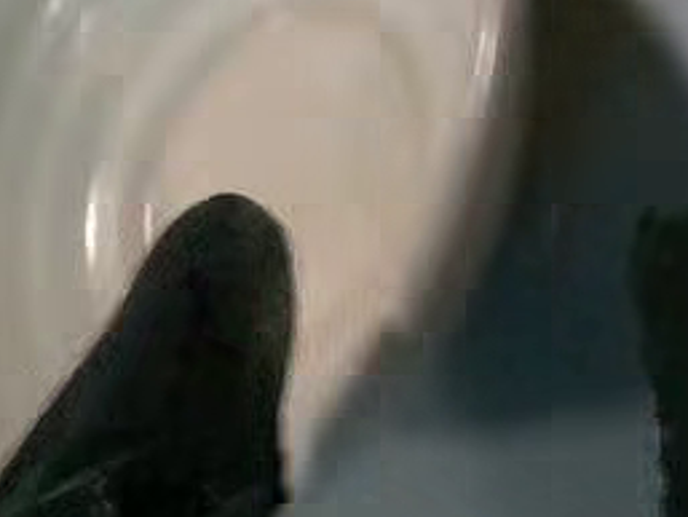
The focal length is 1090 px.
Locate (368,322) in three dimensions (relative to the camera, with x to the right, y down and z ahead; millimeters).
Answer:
(3, 8, 142)

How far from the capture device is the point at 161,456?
0.227ft

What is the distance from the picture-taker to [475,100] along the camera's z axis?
0.139 metres

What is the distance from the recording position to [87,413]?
0.072 m

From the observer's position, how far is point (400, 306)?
0.464 ft

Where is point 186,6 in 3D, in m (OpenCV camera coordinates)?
(-0.032, -0.052, 0.220)

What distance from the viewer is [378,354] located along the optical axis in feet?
0.474

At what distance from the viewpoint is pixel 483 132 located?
14.1cm

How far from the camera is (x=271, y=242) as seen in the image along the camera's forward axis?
9.6cm

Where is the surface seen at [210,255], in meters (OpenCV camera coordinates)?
(-0.011, 0.000, 0.088)

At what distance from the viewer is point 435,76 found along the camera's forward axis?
19.0cm

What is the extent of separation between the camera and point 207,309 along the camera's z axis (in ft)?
0.270

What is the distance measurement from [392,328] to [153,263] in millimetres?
59

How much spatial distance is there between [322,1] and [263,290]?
12.9cm
